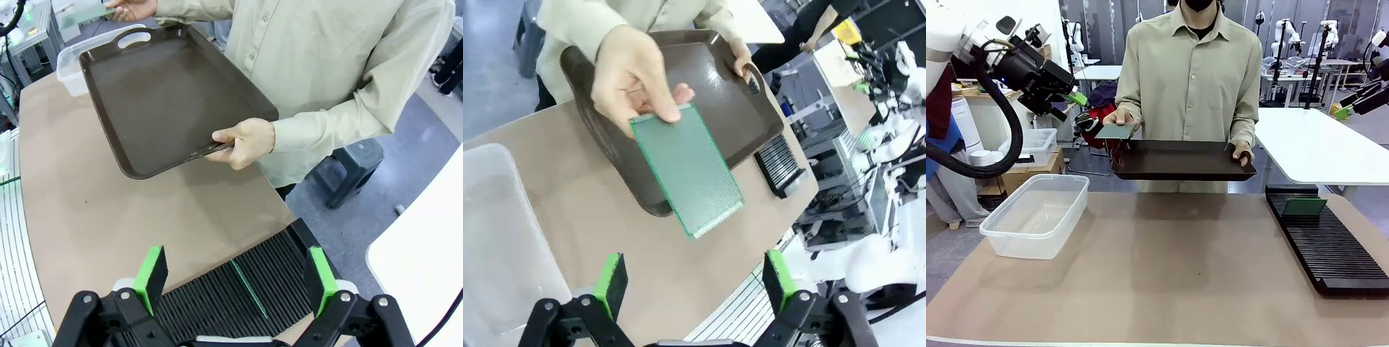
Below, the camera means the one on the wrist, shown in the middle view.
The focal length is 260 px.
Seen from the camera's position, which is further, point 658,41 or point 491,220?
point 658,41

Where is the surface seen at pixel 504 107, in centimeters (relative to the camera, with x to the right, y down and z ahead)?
(-104.3, -38.3, 112.9)

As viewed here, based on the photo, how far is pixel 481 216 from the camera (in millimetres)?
363

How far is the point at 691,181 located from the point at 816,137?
225.8 centimetres

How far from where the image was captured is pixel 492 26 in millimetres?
1126

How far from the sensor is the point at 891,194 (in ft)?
6.333

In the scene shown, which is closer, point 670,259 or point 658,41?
point 658,41

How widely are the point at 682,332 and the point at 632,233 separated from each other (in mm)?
258

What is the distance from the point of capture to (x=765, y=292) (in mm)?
869

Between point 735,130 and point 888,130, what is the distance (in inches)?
86.10

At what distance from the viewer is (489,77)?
1.091m

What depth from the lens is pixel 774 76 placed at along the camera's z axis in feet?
8.757

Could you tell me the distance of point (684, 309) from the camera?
54.7 centimetres

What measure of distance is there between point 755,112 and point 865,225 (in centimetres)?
244.2

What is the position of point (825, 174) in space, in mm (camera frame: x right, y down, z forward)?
(1217, -24, 2241)

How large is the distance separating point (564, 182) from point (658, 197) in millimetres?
234

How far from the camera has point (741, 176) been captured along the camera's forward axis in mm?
750

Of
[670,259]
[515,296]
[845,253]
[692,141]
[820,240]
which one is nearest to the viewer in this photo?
[692,141]

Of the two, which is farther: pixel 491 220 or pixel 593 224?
pixel 593 224

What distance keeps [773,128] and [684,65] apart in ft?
0.771

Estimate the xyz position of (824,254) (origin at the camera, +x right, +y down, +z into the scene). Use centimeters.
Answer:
(46.0, 27.6, 82.4)

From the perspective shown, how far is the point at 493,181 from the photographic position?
39.1 cm

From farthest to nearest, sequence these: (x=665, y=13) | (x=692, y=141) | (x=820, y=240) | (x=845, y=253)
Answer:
(x=820, y=240) → (x=845, y=253) → (x=665, y=13) → (x=692, y=141)
